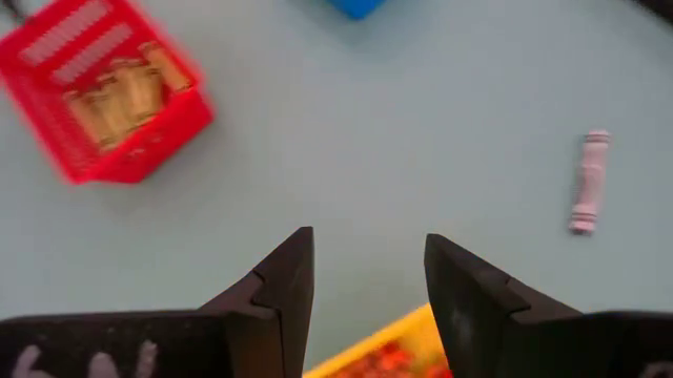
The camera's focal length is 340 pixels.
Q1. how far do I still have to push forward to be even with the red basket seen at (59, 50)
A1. The red basket seen at (59, 50): 20.3 cm.

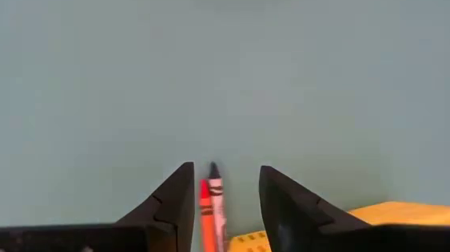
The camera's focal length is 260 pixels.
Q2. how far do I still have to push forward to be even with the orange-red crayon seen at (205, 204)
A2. The orange-red crayon seen at (205, 204): 5.5 cm.

